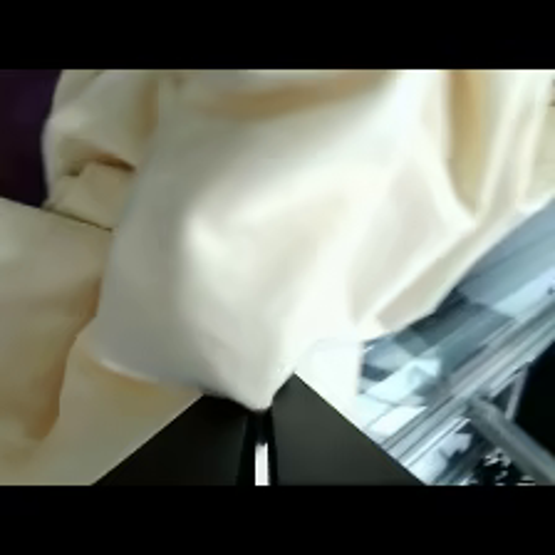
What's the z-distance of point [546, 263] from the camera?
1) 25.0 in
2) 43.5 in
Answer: 1
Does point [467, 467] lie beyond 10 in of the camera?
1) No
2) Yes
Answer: 2
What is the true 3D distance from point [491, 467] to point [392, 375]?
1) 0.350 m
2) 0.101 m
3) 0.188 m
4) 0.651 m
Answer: 1
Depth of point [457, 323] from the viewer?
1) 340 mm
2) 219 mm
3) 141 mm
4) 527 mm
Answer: 4
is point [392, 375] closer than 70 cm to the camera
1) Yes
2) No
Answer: 1
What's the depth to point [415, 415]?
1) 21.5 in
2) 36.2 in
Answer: 1
